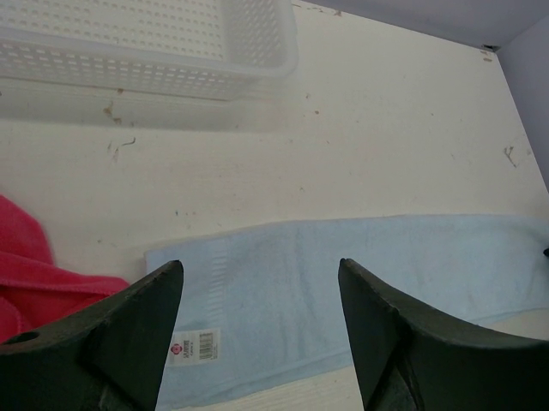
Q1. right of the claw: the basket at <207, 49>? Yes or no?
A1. No.

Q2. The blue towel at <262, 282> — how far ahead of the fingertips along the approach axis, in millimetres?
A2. 104 mm.

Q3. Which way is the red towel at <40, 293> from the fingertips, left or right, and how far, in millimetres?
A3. Left 182 mm.

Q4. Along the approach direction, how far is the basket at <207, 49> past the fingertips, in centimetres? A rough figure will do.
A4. 36 cm.

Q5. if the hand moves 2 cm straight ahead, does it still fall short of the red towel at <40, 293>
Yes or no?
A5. Yes.

